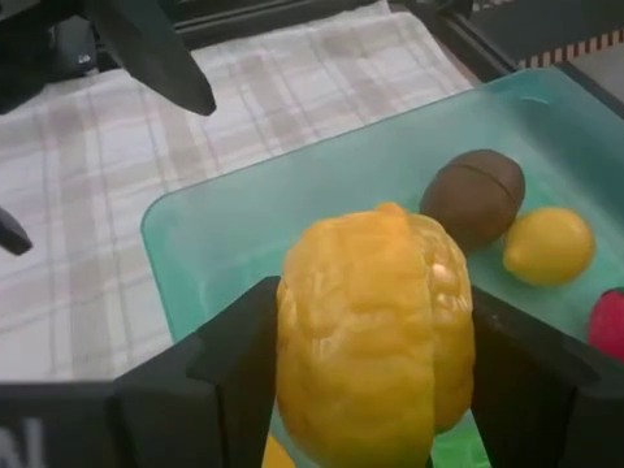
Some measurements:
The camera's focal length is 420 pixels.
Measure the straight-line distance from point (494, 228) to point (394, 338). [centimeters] 17.5 cm
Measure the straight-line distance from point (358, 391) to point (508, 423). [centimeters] 2.9 cm
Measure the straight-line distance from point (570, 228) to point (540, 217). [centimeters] 1.5 cm
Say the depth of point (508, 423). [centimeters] 7.7 cm
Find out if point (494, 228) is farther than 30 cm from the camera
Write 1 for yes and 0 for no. 0
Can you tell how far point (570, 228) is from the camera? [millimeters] 214 mm
